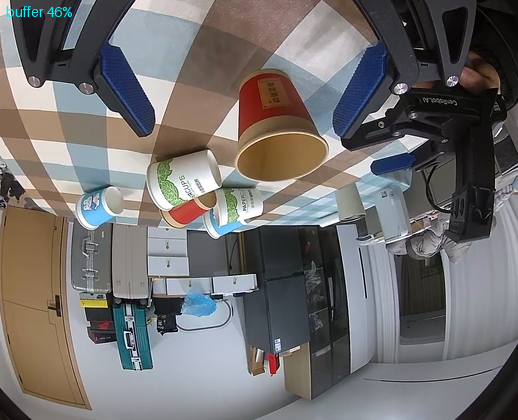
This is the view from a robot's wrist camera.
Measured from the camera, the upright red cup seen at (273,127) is 0.135m away.
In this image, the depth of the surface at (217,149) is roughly 0.288m.
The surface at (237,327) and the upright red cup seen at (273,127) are 2.706m apart.
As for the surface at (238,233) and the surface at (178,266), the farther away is the surface at (238,233).
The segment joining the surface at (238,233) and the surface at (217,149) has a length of 2.315m.
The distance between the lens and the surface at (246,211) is 0.402m.
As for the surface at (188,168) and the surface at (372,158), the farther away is the surface at (372,158).
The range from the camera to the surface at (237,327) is 2.364m.
